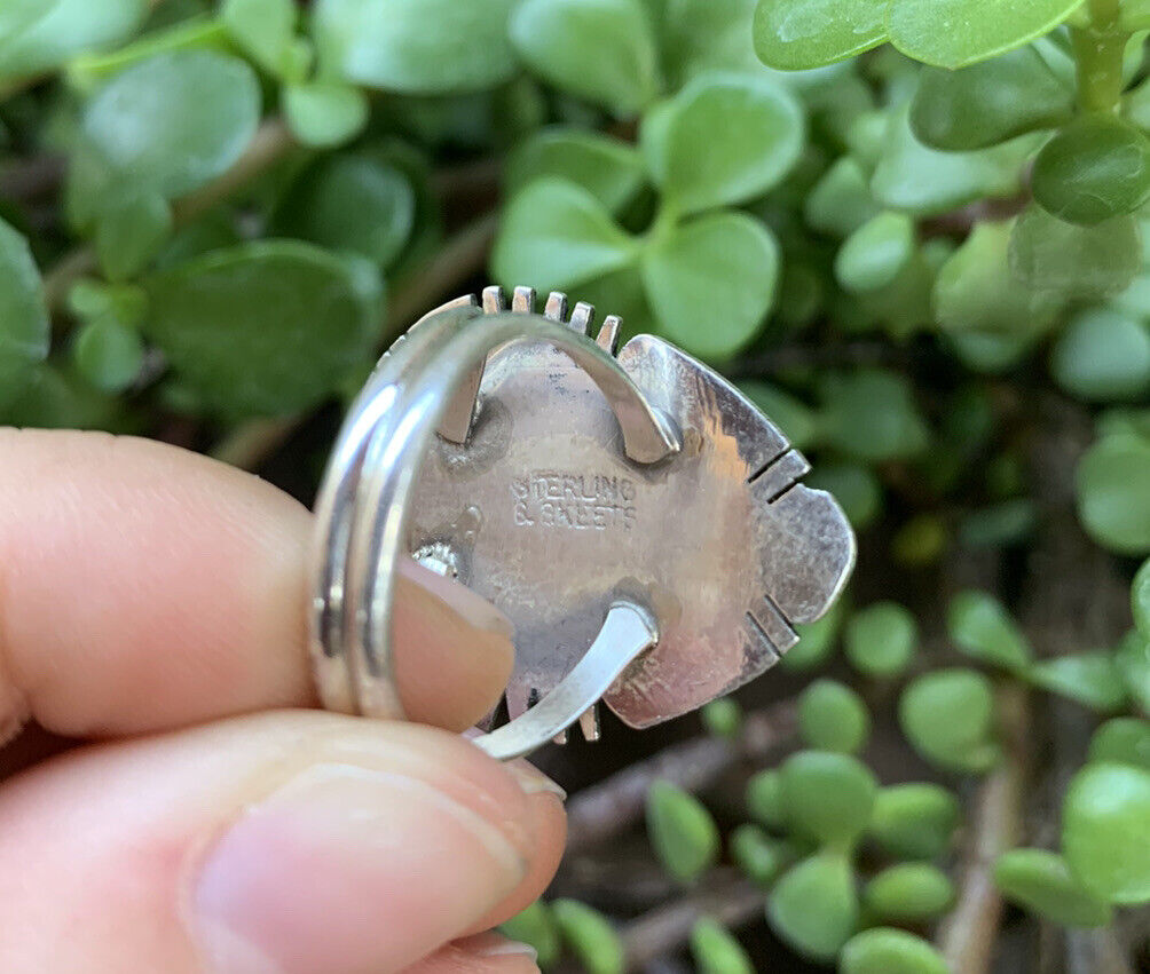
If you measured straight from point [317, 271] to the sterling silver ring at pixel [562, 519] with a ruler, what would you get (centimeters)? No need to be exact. 3 cm
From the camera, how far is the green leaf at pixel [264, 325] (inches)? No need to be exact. 5 in
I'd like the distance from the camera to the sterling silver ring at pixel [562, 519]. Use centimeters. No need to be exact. 10 cm
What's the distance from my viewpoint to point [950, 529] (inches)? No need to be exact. 6 in
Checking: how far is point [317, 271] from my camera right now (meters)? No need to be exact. 0.12 m
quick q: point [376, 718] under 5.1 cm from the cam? no
